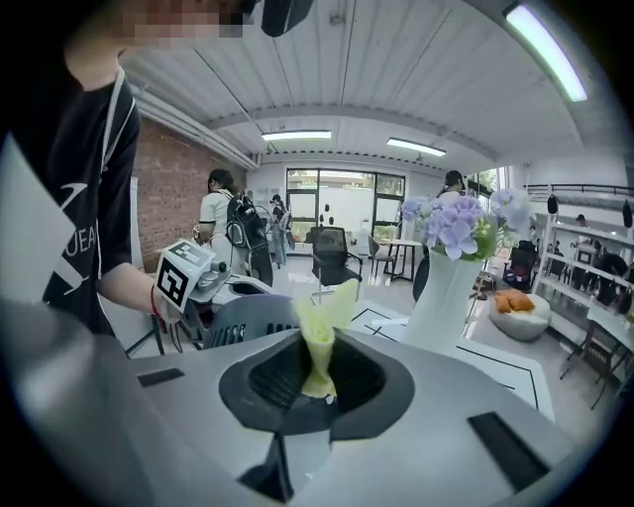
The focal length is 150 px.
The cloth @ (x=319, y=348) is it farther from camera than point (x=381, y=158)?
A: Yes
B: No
B: No
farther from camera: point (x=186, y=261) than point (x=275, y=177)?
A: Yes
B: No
B: No
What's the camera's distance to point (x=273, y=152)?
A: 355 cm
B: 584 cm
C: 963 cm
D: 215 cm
A: 355 cm
